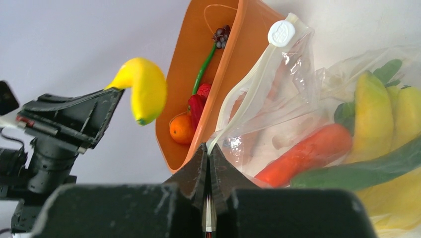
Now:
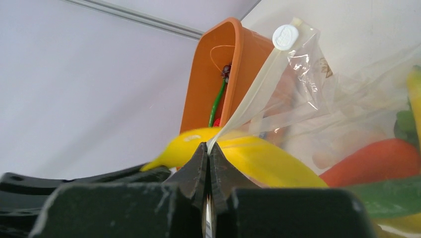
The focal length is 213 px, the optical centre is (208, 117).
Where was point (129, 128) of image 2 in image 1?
[106, 80]
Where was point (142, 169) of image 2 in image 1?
moved
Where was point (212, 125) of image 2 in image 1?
[196, 89]
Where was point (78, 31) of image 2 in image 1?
out of view
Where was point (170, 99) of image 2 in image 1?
[154, 53]
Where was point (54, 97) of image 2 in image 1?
[17, 33]
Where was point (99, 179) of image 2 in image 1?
moved
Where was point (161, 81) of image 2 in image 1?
[145, 31]
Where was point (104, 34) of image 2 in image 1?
out of view
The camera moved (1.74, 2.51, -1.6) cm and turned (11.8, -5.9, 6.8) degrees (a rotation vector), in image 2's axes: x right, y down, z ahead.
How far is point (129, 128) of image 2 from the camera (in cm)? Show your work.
Same point in image 1: (106, 80)
Lens distortion: small
Without the rotation = (106, 80) rotated by (-11.8, 5.9, -6.8) degrees = (132, 135)
Shift in y = 135 - 128 = 7 px, too small to triangulate
Estimated depth: about 78.8 cm
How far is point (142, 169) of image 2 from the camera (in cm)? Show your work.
Same point in image 1: it moved, so can't triangulate
Estimated depth: about 19.5 cm
